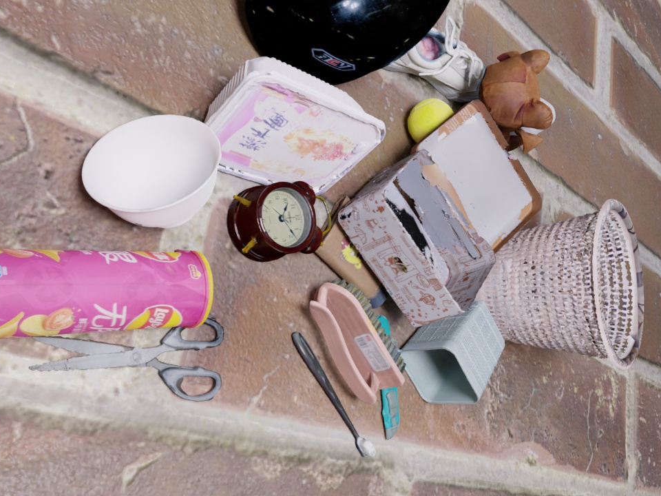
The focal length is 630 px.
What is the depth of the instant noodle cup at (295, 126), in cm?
65.4
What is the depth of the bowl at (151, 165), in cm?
56.8
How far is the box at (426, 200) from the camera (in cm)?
79.2
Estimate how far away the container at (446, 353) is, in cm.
82.2
